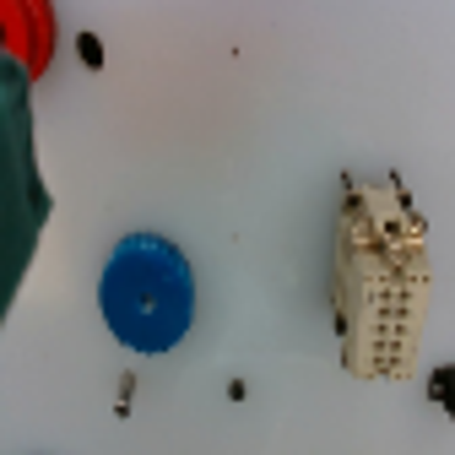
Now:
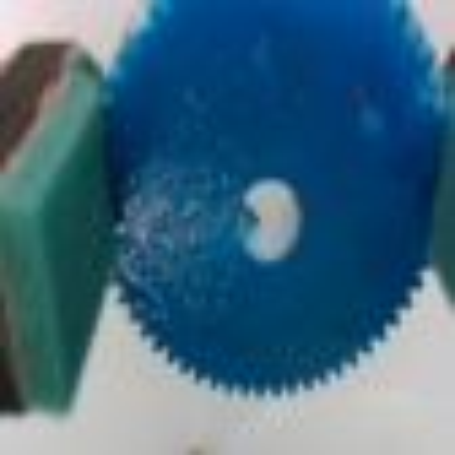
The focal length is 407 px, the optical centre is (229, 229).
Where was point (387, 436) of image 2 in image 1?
out of view
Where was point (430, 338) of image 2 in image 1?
out of view
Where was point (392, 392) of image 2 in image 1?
out of view
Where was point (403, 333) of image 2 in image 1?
out of view
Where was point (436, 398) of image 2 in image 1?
out of view
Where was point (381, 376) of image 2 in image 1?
out of view
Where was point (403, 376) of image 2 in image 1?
out of view
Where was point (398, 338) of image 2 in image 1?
out of view
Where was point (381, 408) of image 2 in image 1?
out of view
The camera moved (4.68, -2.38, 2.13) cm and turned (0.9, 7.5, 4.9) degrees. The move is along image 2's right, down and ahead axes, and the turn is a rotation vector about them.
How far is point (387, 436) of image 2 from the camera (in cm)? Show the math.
Match in image 1: out of view, so can't triangulate
Depth ≈ 30.8 cm
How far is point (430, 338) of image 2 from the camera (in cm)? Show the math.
Match in image 1: out of view, so can't triangulate
Depth ≈ 28.2 cm
